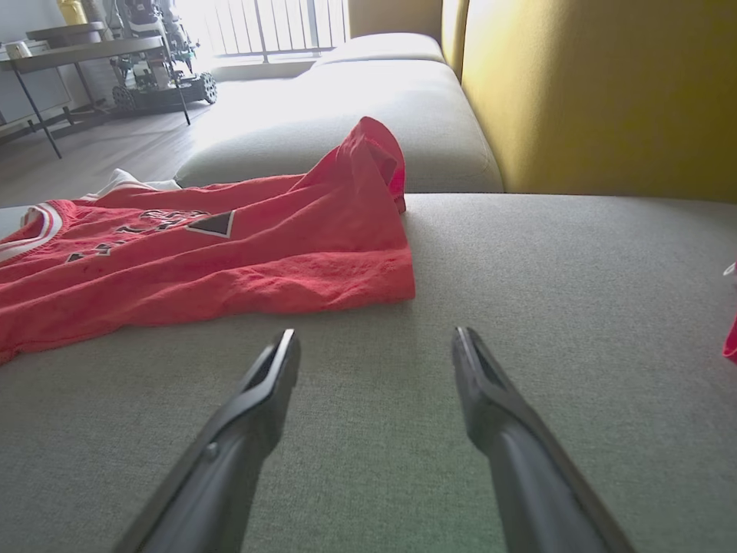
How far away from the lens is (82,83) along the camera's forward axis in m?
2.61

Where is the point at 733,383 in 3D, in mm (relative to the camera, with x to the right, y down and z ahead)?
(196, 57, 192)

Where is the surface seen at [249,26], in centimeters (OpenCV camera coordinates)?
(-108.7, -227.9, 360.1)

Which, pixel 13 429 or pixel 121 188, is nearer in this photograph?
pixel 13 429

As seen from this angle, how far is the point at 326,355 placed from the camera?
0.22 m

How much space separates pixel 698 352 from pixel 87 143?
9.114ft

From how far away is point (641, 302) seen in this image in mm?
247

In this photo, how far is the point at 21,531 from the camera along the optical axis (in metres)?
0.16

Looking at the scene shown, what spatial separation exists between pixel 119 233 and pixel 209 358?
22.0 cm

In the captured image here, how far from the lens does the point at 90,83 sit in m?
2.65

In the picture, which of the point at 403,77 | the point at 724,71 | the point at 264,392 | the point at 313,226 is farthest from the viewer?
the point at 403,77

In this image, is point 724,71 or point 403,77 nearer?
point 724,71

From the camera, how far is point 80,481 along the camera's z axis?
0.17 metres

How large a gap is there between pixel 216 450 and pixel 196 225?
0.843 feet

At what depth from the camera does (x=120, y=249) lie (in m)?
0.28

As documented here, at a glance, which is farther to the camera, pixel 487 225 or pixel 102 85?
pixel 102 85

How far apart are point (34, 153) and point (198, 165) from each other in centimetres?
219.6

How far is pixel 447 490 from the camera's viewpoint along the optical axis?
158 mm

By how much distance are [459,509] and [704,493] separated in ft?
0.35

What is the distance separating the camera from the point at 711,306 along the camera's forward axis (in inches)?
9.53

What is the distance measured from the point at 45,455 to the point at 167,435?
0.209 ft

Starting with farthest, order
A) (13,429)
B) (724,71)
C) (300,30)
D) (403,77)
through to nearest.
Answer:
(300,30) → (403,77) → (724,71) → (13,429)

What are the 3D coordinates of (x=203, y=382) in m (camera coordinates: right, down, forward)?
(-0.094, 0.060, 0.211)
